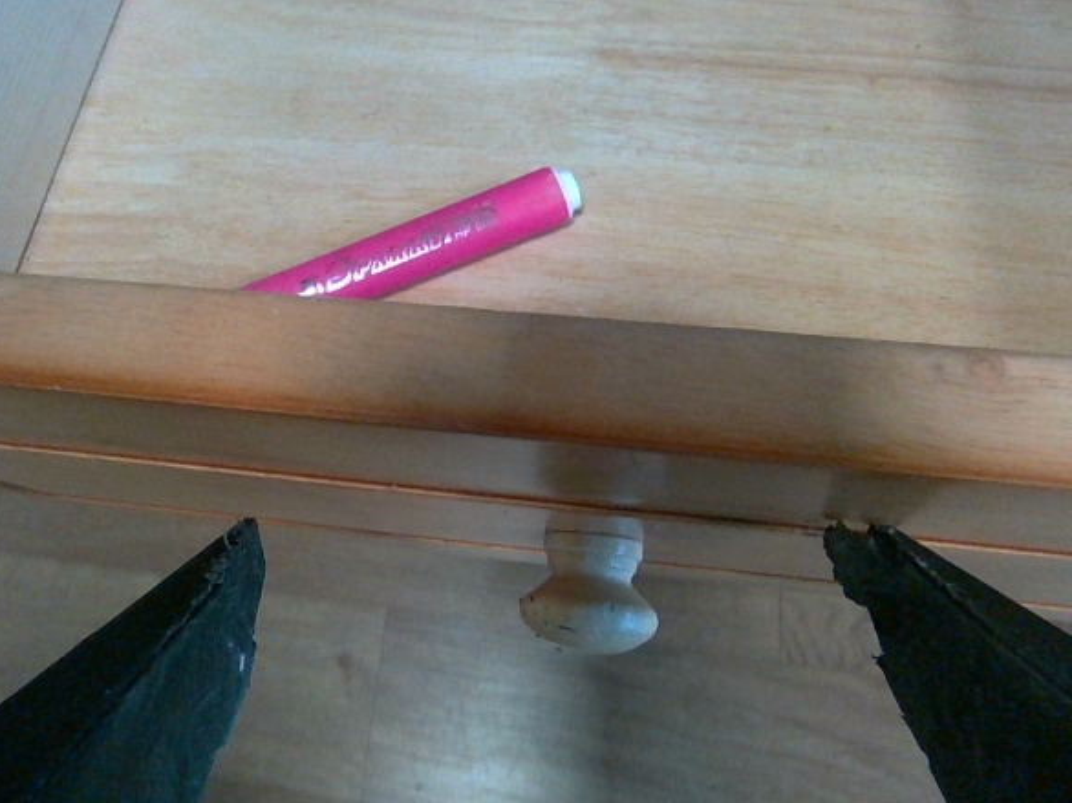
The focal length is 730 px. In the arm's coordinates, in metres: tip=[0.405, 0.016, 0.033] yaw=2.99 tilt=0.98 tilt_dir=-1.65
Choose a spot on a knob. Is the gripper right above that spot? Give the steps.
Knob: at (588, 595)
Going straight down, the gripper lands at: (544, 536)
Gap right in the picture: about 0.007 m
Gap up in the picture: about -0.004 m
Picture right, in the arm's axes = (cos(yaw), sin(yaw)) = (cos(2.99), sin(2.99)) = (-0.989, 0.151)
Picture up, in the arm's axes = (-sin(yaw), cos(yaw)) = (-0.151, -0.989)
Move = gap right * picture right + gap up * picture up = 0.007 * (-0.989, 0.151) + (-0.004) * (-0.151, -0.989) = (-0.006, 0.005) m
Goal = tip + move = (0.405, 0.016) + (-0.006, 0.005) = (0.399, 0.021) m
Length of the move = sqrt((-0.006)^2 + 0.005^2) = 0.008 m
Lined up (within 0.02 m)? 0.008 < 0.02, so yes
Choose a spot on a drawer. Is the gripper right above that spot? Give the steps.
Drawer: at (450, 374)
Going straight down, the gripper lands at: (544, 536)
Gap right in the picture: about -0.009 m
Gap up in the picture: about 0.010 m
Picture right, in the arm's axes = (cos(yaw), sin(yaw)) = (cos(2.99), sin(2.99)) = (-0.989, 0.151)
Picture up, in the arm's axes = (-sin(yaw), cos(yaw)) = (-0.151, -0.989)
Move = gap right * picture right + gap up * picture up = -0.009 * (-0.989, 0.151) + 0.010 * (-0.151, -0.989) = (0.007, -0.011) m
Goal = tip + move = (0.405, 0.016) + (0.007, -0.011) = (0.412, 0.005) m
Length of the move = sqrt(0.007^2 + (-0.011)^2) = 0.013 m
Lined up (within 0.02 m)? 0.013 < 0.02, so yes
